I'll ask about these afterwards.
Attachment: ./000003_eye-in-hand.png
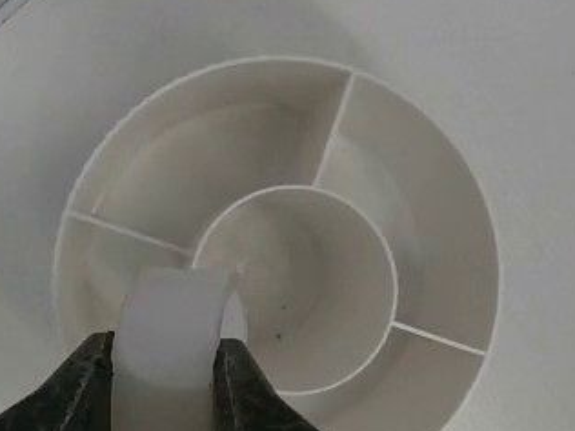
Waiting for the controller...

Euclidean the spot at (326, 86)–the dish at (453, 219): 2.5in
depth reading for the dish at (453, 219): 10.1in
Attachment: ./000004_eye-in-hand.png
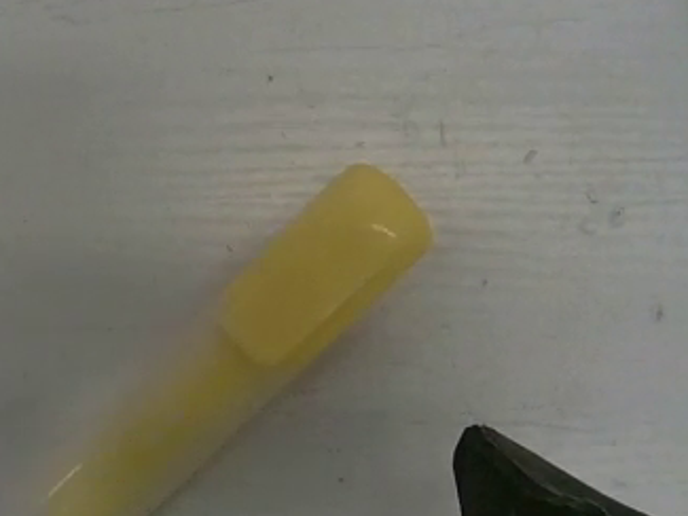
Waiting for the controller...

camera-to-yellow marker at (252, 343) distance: 6.5in
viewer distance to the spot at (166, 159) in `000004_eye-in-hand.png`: 7.1in
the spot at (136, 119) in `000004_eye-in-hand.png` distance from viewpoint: 7.1in
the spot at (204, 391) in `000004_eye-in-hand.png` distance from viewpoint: 6.7in
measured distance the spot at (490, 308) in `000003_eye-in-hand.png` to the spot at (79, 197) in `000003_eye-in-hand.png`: 5.5in
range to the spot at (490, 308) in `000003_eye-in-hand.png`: 9.7in
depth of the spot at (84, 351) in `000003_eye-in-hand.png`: 5.0in
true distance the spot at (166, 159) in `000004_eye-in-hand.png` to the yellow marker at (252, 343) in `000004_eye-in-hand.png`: 1.8in
